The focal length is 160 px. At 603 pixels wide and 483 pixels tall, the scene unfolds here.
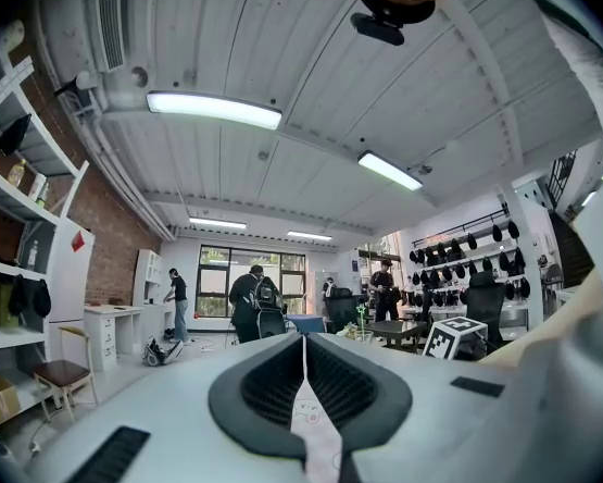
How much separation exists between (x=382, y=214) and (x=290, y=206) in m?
2.286

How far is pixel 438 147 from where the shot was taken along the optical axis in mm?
1788

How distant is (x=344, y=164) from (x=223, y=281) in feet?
15.162

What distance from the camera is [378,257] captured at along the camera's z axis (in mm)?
5488

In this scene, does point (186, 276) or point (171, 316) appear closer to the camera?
point (171, 316)

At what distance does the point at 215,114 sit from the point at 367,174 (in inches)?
90.06

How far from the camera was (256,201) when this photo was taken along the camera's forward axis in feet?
10.926

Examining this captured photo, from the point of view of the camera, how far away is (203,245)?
4775 millimetres

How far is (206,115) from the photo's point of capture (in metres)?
1.188

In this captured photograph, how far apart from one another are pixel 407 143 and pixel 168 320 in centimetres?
590.5

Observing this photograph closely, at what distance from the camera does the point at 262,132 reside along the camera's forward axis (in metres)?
1.627

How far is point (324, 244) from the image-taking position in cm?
561.3

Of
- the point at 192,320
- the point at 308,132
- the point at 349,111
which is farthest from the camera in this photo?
the point at 192,320

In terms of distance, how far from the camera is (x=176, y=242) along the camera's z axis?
14.156 ft

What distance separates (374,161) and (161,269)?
5039 mm

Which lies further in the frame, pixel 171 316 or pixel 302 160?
pixel 171 316

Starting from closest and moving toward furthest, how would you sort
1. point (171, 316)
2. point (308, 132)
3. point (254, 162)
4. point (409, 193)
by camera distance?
point (308, 132), point (254, 162), point (409, 193), point (171, 316)

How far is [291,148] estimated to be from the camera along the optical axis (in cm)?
208.6

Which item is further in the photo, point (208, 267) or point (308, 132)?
point (208, 267)

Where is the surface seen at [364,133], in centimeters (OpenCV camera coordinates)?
(77.7, -136.7, 180.2)

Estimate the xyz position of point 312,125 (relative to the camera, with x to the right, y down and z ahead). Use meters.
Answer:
(0.124, -1.381, 1.752)

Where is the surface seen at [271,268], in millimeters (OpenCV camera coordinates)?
(-1008, 875, 5321)

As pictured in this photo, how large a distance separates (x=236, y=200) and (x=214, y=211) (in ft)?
2.494
